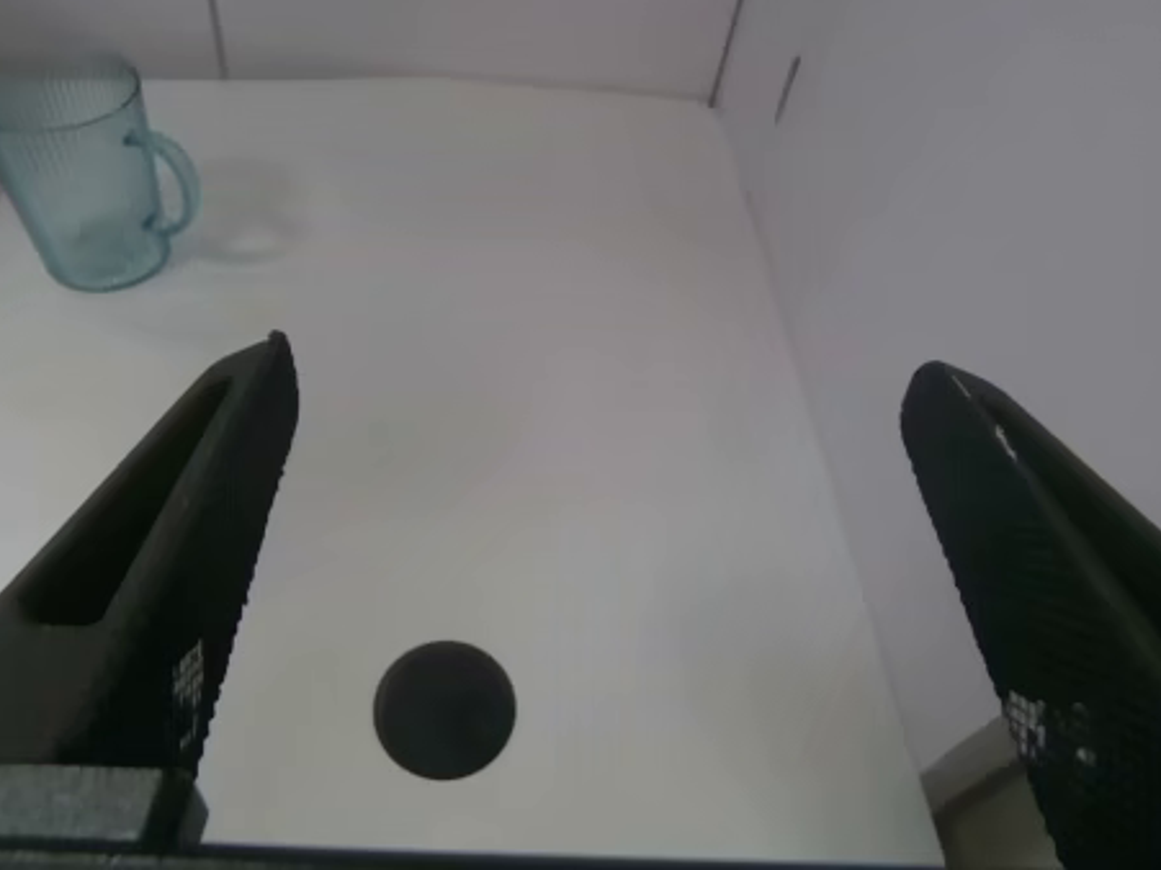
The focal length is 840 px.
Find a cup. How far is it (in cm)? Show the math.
Position in the image: (78, 153)
Edges: (13, 201), (147, 129)
Span in the image = √((147 − 13)² + (201 − 129)²) = 152 px
Real span ≈ 7.6 cm
Depth = focal length × real span / span in the image = 840 × 7.6 / 152 = 42.0 cm
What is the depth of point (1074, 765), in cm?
8.4
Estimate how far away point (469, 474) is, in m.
0.426
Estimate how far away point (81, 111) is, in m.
0.446
